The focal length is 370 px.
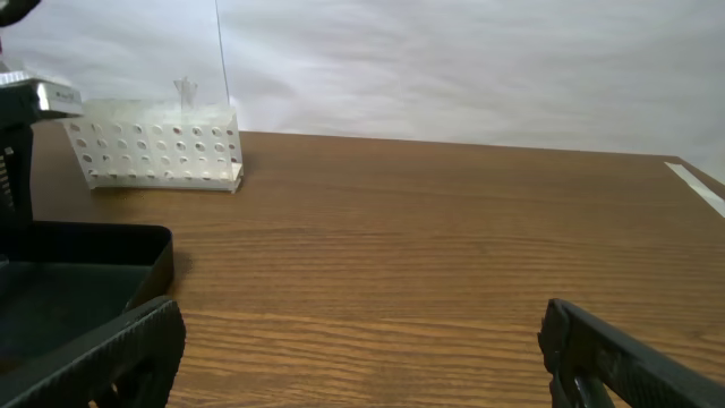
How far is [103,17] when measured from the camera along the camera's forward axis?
0.532m

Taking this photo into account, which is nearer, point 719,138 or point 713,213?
point 713,213

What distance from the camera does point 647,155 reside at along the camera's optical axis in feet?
2.097

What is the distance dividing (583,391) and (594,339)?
1.4 centimetres

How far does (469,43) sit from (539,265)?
348 millimetres

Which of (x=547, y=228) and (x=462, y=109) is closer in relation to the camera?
(x=547, y=228)

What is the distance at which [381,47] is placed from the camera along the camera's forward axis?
1.813 ft

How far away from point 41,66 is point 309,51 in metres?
0.418

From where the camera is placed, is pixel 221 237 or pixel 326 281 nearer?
pixel 326 281

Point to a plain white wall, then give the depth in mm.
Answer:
(454, 68), 569 mm

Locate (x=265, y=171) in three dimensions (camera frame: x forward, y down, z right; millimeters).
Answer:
(514, -50, -132)

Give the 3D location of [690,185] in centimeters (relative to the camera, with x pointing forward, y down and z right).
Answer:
(55.6, -3.4, 49.8)

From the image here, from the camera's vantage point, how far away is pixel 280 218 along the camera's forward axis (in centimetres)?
42.3

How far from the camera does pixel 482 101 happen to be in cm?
59.6

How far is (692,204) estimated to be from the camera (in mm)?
507

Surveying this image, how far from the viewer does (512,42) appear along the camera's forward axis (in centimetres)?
54.6

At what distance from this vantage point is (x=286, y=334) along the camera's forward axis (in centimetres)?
29.2

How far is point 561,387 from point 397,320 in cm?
22.9
